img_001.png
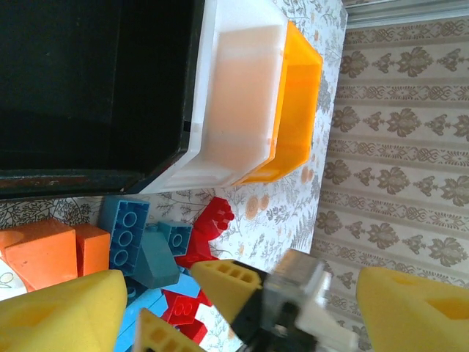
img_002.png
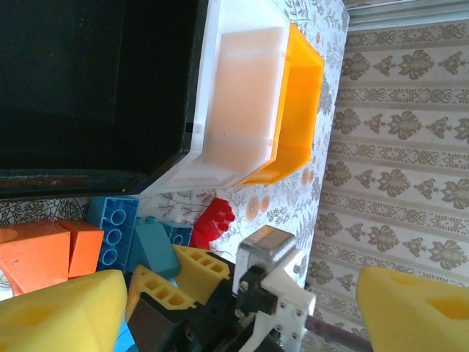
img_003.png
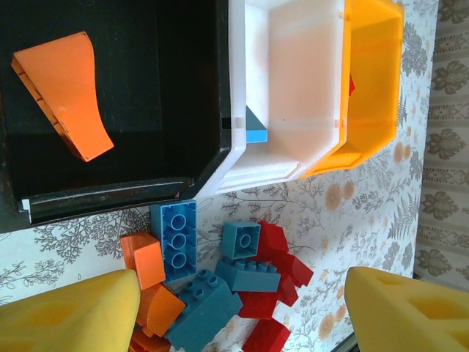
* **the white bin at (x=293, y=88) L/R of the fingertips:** right
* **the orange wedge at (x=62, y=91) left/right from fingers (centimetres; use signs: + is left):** 9.7
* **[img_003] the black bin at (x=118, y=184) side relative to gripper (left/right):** left
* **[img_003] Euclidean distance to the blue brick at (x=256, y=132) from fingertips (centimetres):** 15.0
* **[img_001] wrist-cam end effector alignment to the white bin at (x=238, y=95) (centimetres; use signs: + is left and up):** 0.1, 1.6
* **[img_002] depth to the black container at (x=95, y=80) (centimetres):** 20.9
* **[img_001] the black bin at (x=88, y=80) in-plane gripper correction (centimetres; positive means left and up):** 11.0, 4.4
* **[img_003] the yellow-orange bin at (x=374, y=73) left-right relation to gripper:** right
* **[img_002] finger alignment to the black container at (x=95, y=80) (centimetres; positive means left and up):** 10.7, 4.4
